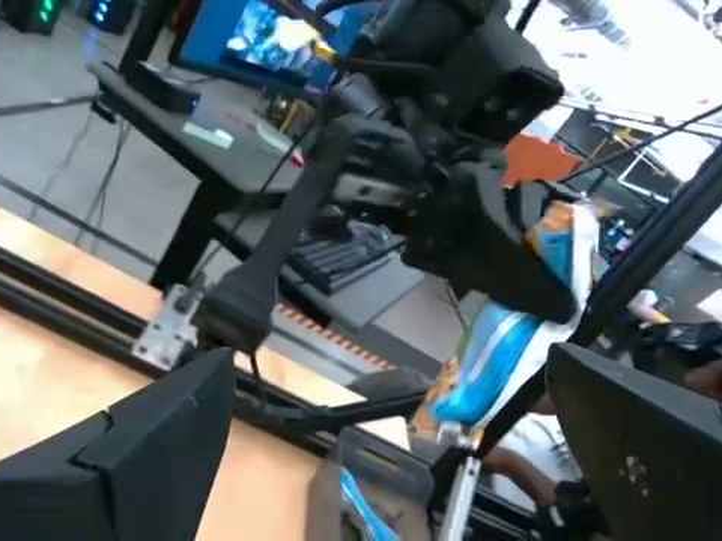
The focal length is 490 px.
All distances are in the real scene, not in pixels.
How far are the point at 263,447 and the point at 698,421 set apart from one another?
0.579 m

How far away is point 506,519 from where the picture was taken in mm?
753

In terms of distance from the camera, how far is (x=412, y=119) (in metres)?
0.276

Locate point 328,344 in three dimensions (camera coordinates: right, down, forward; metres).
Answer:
(-0.180, 0.407, 2.654)

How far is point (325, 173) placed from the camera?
0.684 ft

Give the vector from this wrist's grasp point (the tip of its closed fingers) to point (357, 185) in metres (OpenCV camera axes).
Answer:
(-0.008, -0.058, 0.108)

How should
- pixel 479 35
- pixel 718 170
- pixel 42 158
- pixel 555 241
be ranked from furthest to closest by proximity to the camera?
pixel 42 158, pixel 718 170, pixel 479 35, pixel 555 241

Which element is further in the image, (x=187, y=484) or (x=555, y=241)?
(x=555, y=241)

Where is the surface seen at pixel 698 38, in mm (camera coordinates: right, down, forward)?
(2691, -1855, 3965)

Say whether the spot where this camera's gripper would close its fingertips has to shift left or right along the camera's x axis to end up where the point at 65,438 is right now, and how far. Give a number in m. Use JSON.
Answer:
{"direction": "left", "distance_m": 0.047}

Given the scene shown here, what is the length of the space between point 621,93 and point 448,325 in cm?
260.0

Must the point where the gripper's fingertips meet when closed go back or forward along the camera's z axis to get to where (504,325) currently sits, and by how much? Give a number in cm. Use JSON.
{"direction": "forward", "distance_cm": 11.6}

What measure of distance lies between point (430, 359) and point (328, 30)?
236.7cm

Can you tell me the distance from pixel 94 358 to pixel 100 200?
90.66 inches

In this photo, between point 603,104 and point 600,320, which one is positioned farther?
point 603,104

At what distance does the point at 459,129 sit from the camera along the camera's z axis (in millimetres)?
263

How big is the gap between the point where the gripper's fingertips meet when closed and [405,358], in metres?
2.986

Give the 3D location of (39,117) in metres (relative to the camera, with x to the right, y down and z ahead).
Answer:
(-1.983, -0.942, 2.921)

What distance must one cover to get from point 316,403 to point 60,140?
2905mm

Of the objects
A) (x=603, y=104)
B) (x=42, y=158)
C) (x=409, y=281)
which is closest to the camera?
(x=409, y=281)

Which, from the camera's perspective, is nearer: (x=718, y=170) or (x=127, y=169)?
(x=718, y=170)

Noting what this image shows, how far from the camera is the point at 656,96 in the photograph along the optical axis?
14.017 feet

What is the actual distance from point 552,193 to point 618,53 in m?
4.814

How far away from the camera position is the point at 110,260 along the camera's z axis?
2.175m

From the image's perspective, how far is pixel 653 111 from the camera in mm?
4343

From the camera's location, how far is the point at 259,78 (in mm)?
1156

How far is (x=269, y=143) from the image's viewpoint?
123.7cm
